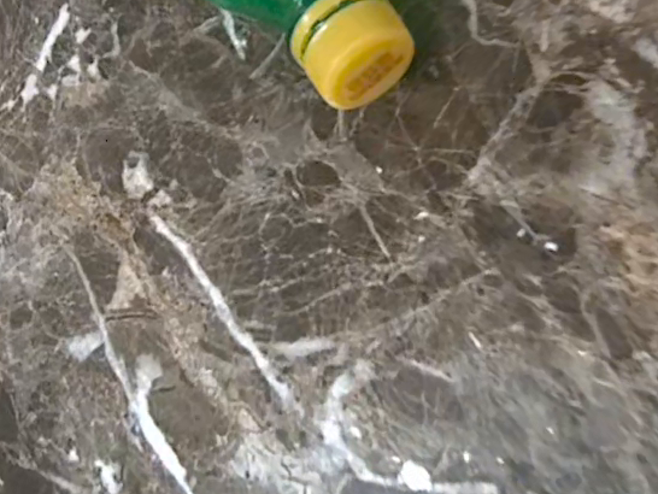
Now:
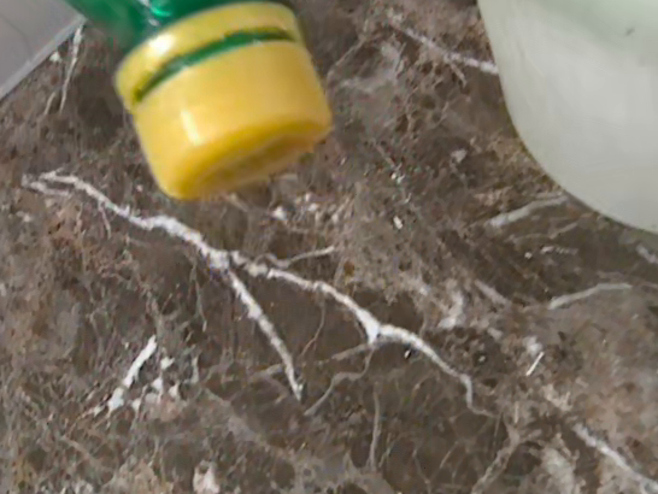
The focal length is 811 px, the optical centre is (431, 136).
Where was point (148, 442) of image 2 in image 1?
[69, 136]
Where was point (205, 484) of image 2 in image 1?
[136, 180]
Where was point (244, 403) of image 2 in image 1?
[175, 72]
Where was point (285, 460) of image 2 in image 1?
[229, 140]
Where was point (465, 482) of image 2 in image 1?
[470, 143]
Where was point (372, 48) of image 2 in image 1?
out of view
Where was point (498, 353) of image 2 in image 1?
out of view
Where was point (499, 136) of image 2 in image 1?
out of view
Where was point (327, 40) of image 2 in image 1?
out of view
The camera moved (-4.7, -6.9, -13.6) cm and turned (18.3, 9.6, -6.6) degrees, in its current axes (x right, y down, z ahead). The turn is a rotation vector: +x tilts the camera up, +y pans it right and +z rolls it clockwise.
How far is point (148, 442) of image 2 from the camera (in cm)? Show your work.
Match in image 1: (69, 136)
Lens distortion: small, but non-square pixels can throw off triangulation
Depth by eye ≈ 39.8 cm
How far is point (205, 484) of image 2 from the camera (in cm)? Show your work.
Match in image 1: (136, 180)
Lens distortion: small, but non-square pixels can throw off triangulation
Depth by eye ≈ 38.2 cm
